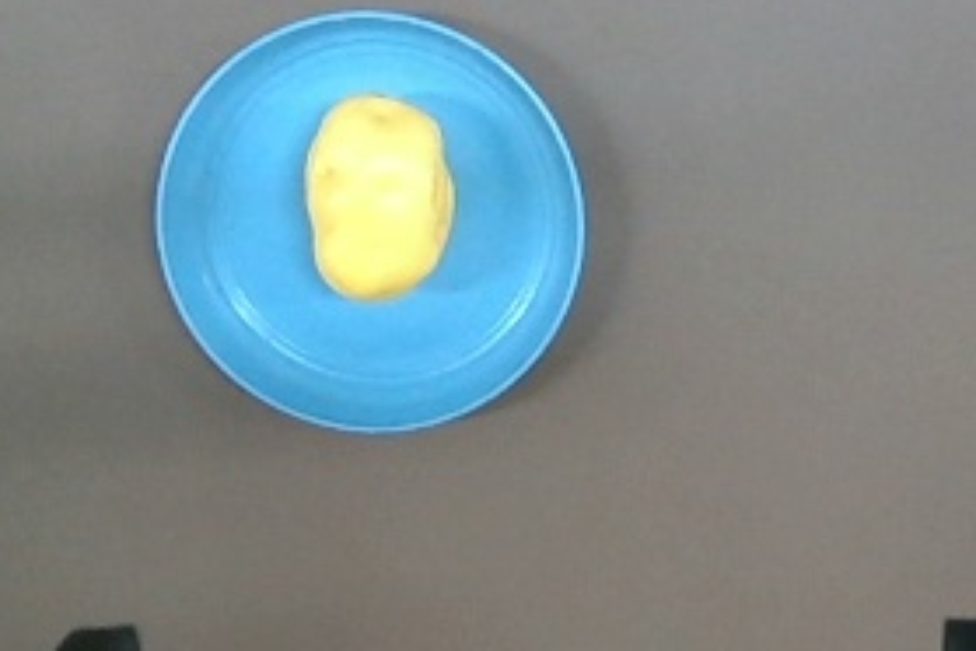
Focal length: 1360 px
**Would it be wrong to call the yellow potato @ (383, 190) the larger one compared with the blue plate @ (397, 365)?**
Yes.

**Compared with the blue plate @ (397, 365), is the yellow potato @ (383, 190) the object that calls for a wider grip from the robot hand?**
No.

